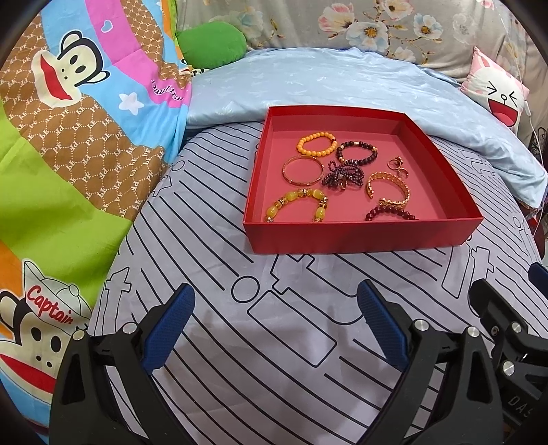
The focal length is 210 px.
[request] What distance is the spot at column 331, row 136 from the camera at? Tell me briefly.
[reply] Maybe 12.1 inches.
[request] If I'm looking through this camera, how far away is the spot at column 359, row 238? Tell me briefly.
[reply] Close to 6.5 inches.
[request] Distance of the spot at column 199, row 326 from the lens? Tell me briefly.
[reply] 6.3 inches.
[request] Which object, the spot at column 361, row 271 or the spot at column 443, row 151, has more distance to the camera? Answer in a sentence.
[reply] The spot at column 443, row 151 is further.
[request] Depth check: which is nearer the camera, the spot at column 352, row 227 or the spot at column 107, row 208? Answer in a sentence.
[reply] The nearer one is the spot at column 352, row 227.
